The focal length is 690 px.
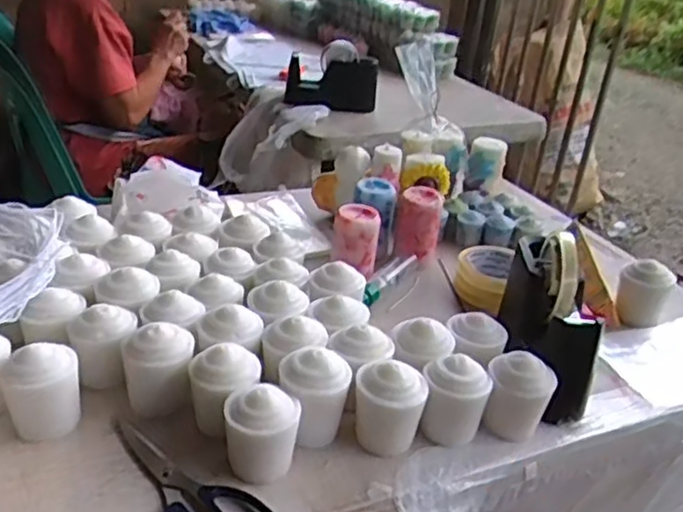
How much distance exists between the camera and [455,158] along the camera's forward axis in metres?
1.000

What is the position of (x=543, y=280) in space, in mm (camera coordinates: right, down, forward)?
(194, 23, 665)

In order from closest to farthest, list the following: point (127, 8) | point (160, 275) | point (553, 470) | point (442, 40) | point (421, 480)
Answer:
point (421, 480), point (553, 470), point (160, 275), point (442, 40), point (127, 8)

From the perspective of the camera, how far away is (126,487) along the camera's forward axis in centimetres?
51.4

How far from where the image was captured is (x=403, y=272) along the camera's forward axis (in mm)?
830

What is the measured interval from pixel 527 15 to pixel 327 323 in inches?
90.29

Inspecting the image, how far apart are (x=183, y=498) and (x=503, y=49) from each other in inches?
100.18

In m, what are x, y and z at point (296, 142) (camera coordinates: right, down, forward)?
(-0.088, -0.220, 1.338)

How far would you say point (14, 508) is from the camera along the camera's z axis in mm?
487

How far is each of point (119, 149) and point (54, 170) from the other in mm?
154

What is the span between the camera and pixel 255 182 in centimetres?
139.0

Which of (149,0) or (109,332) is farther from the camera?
(149,0)

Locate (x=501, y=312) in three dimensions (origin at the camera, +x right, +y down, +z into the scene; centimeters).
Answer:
(17.4, 6.2, 75.2)

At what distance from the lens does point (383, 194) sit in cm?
85.7

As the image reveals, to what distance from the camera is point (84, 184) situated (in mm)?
1558

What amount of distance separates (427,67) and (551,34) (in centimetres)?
178.3

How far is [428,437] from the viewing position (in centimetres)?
58.8

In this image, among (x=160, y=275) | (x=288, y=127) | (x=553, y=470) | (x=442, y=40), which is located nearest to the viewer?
(x=553, y=470)

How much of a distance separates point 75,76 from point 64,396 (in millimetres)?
1086

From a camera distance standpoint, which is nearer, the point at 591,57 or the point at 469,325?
the point at 469,325

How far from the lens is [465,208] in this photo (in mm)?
960

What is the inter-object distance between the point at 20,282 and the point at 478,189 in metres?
0.638

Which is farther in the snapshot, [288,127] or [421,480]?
[288,127]
